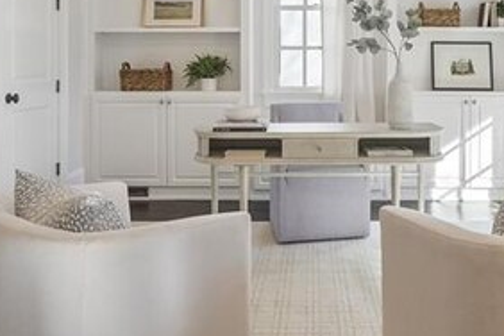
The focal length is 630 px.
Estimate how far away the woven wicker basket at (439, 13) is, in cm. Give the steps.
Opposite edges: (418, 15), (461, 14)
Actual span ≈ 34.9 cm
Apparent span = √((461 − 418)² + (15 − 14)²) = 43 px
Distance from the camera = focal length × actual span ÷ apparent span = 630 × 34.9 ÷ 43 = 511.3 cm
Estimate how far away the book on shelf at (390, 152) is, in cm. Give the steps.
Opposite edges: (366, 152), (413, 152)
Actual span ≈ 24.3 cm
Apparent span = 413 − 366 = 47 px
Distance from the camera = focal length × actual span ÷ apparent span = 630 × 24.3 ÷ 47 = 325.7 cm
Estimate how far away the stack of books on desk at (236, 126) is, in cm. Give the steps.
Opposite edges: (211, 126), (268, 126)
Actual span ≈ 29.4 cm
Apparent span = 268 − 211 = 57 px
Distance from the camera = focal length × actual span ÷ apparent span = 630 × 29.4 ÷ 57 = 324.9 cm
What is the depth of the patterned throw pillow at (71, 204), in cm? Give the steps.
Opposite edges: (14, 192), (129, 223)
Actual span ≈ 32.5 cm
Apparent span = √((129 − 14)² + (223 − 192)²) = 119 px
Distance from the camera = focal length × actual span ÷ apparent span = 630 × 32.5 ÷ 119 = 172.1 cm
